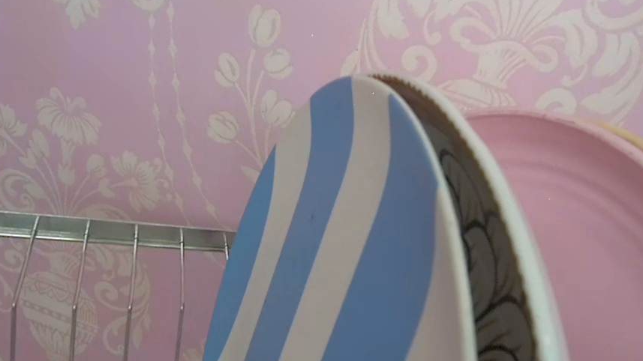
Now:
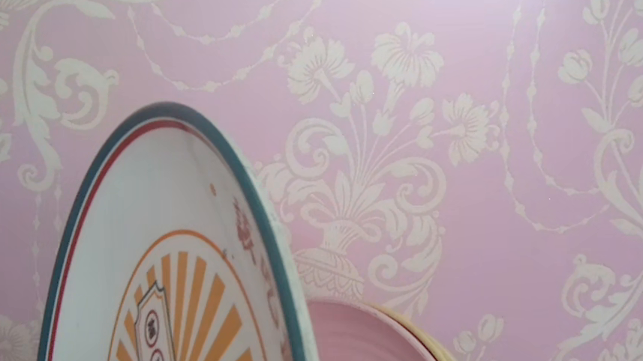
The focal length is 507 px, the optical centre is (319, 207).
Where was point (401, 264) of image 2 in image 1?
[583, 101]
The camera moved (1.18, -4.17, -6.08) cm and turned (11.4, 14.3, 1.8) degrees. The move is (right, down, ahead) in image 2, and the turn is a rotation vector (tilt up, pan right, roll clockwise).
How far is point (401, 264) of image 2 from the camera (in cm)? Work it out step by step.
Same point in image 1: (583, 101)
Lens distortion: small, but non-square pixels can throw off triangulation
Depth ≈ 40.8 cm
